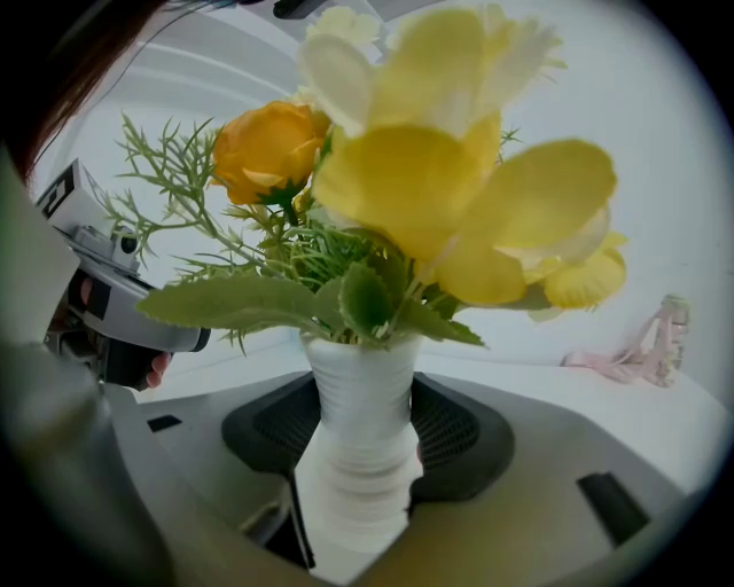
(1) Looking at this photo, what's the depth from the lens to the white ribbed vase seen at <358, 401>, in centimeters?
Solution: About 7.0 cm from the camera.
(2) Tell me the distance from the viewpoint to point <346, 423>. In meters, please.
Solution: Close to 0.075 m.
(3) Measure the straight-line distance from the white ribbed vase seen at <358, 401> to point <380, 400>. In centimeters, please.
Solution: roughly 1.0 cm
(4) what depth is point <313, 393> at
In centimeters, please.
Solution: It's about 8.1 cm away.
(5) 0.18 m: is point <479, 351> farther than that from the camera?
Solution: yes
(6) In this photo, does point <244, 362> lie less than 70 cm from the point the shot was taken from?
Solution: yes
